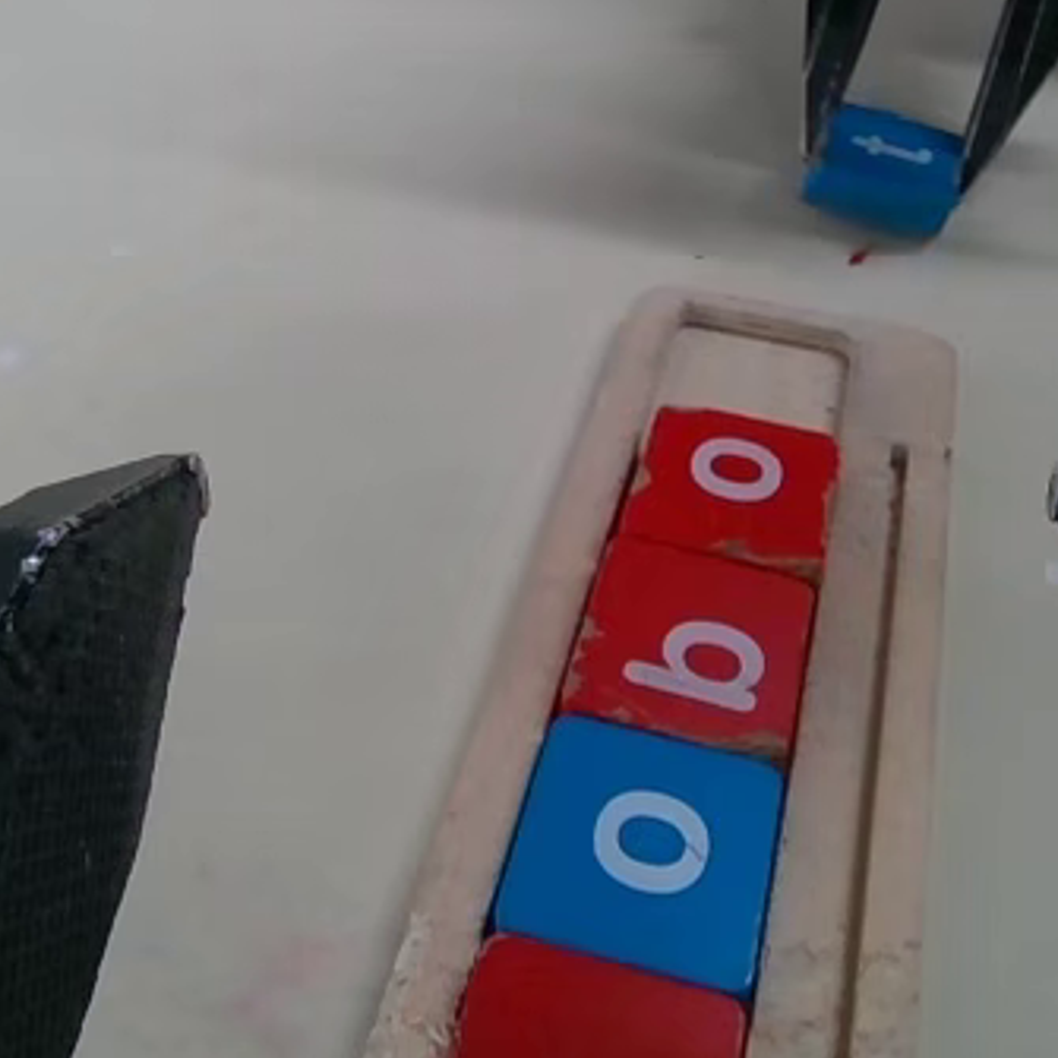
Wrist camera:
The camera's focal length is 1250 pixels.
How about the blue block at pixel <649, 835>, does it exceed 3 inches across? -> nope
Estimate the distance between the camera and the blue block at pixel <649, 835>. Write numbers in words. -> six inches
